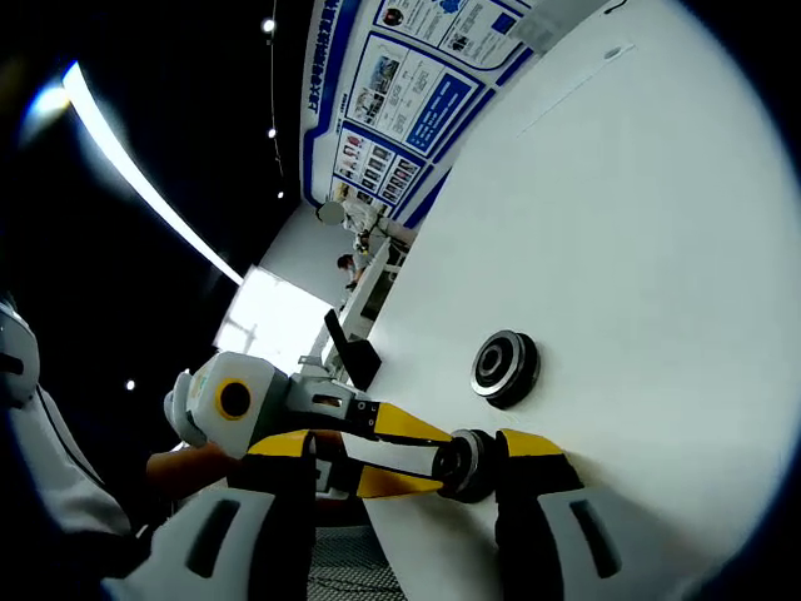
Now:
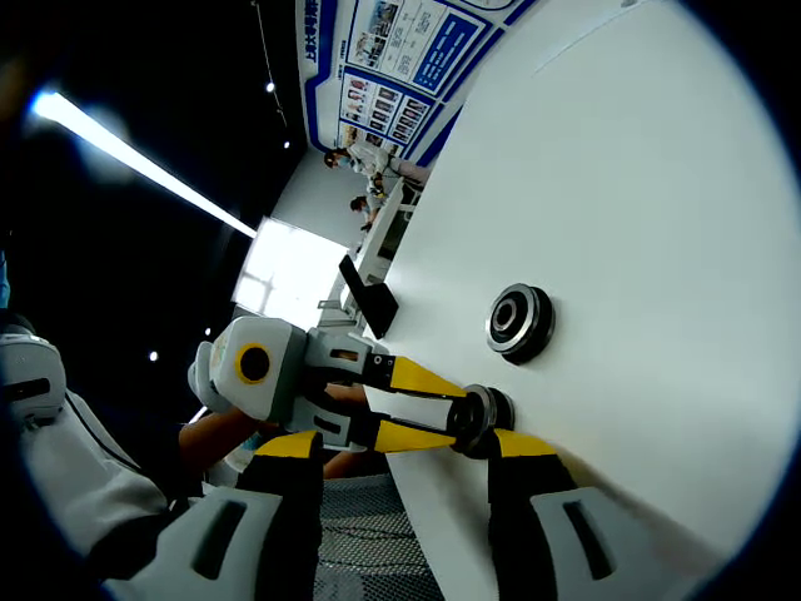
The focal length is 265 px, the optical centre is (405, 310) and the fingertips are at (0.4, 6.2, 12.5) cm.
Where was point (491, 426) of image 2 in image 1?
[478, 468]
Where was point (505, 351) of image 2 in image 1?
[490, 395]
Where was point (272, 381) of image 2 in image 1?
[251, 419]
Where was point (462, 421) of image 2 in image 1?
[449, 466]
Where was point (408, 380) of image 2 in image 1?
[393, 425]
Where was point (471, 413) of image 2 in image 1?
[458, 458]
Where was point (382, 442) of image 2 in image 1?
[364, 488]
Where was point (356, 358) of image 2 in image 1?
[338, 404]
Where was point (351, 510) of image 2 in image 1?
[324, 560]
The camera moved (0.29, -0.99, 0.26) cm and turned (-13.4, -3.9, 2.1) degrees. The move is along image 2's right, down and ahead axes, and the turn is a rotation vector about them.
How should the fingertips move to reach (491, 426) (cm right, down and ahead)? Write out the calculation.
Match in image 1: (478, 468)
Lens distortion: too large to triangulate
Depth ≈ 12.1 cm
Right of the camera ≈ 4.4 cm
Down from the camera ≈ 5.9 cm
From the fingertips = (right, down, depth) - fingertips = (4.4, 5.9, 12.1) - (0.4, 6.2, 12.5) = (4.0, -0.3, -0.4) cm
Between the fingers? maybe
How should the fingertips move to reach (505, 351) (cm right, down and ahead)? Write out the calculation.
Match in image 1: (490, 395)
Lens distortion: too large to triangulate
Depth ≈ 13.5 cm
Right of the camera ≈ 5.4 cm
Down from the camera ≈ 2.2 cm
From the fingertips = (right, down, depth) - fingertips = (5.4, 2.2, 13.5) - (0.4, 6.2, 12.5) = (5.0, -4.0, 1.0) cm
Between the fingers? no
